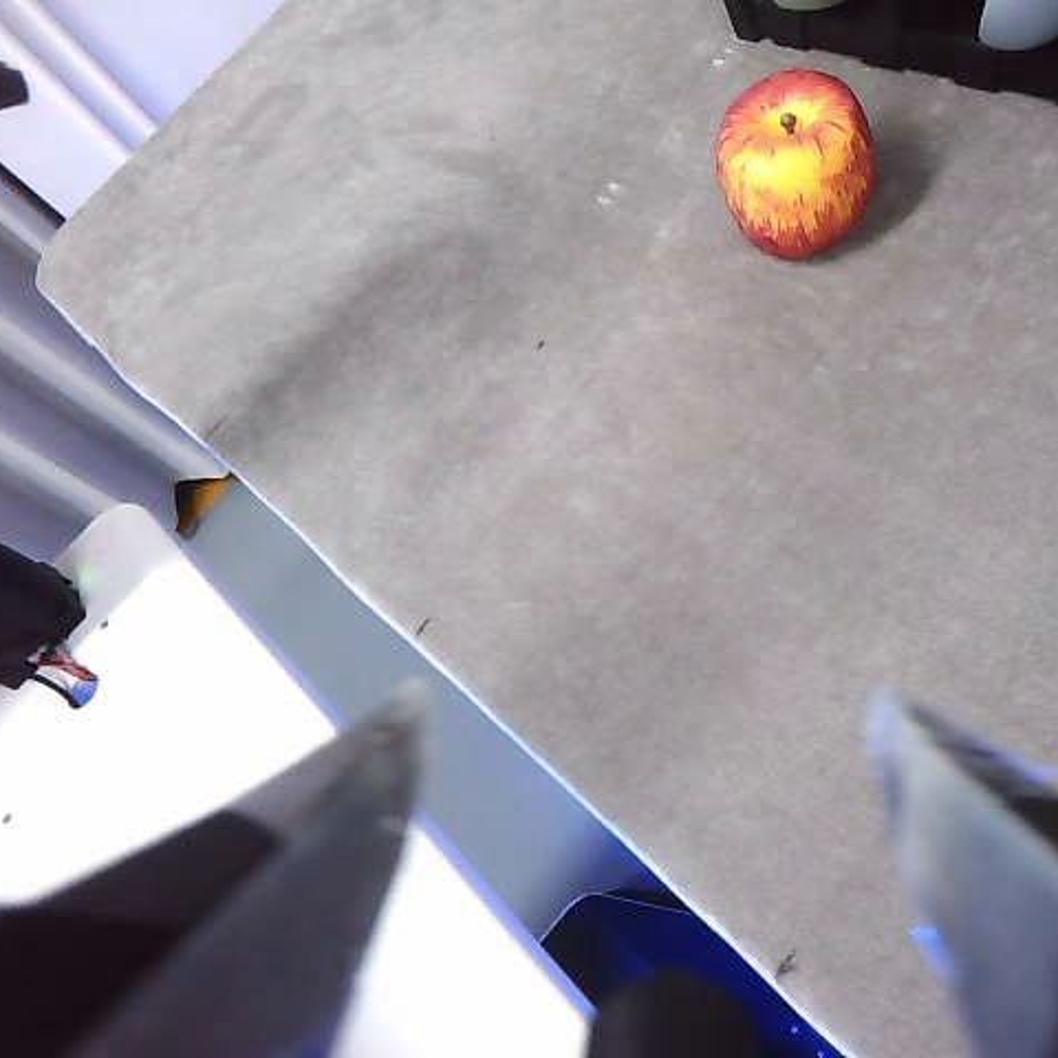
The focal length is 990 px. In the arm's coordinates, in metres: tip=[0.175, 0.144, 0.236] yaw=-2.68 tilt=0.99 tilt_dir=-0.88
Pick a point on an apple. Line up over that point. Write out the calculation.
Apple: pixel (796, 164)
Where the gripper would land: (880, 984)
Offset right in the picture: about 0.011 m, ignoring height (the point only appears left of the landing spot because of the viewpoint)
Offset up in the picture: about 0.304 m
Picture right, in the arm's axes = (cos(yaw), sin(yaw)) = (cos(-2.68), sin(-2.68)) = (-0.895, -0.445)
Picture up, in the arm's axes = (-sin(yaw), cos(yaw)) = (0.445, -0.895)
Move = offset right * picture right + offset up * picture up = 0.011 * (-0.895, -0.445) + 0.304 * (0.445, -0.895) = (0.125, -0.277) m
Target = tip + move = (0.175, 0.144) + (0.125, -0.277) = (0.300, -0.133) m
Distance to move = sqrt(0.125^2 + (-0.277)^2) = 0.304 m
Lined up to begin with (within 0.02 m)? 0.304 >= 0.02, so no
